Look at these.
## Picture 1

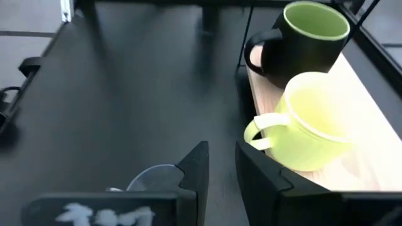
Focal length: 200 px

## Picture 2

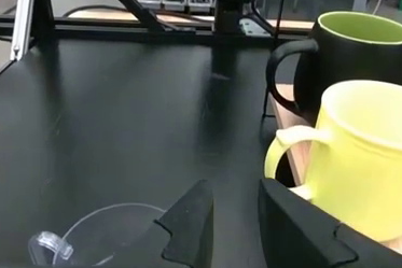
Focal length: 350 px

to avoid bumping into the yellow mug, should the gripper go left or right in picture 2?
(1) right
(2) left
2
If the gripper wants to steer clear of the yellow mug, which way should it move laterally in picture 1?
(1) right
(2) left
2
